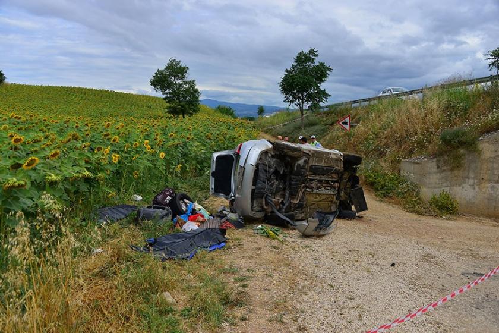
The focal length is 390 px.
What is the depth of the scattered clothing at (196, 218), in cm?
720.3
